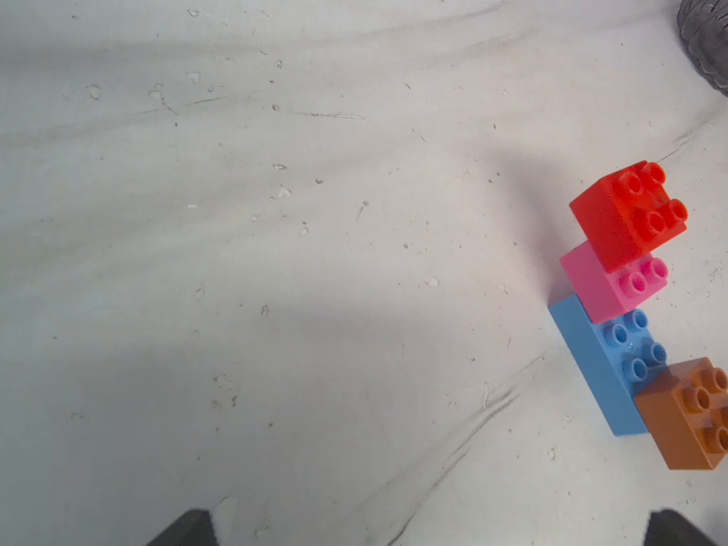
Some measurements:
In camera coordinates, the pink brick at [600, 280] has a depth of 0.166 m.
Of the pair the red brick at [622, 213] and the blue brick at [600, 362], the one farther out is the blue brick.
In camera coordinates, the spot at pixel [311, 158] has a depth of 0.189 m.
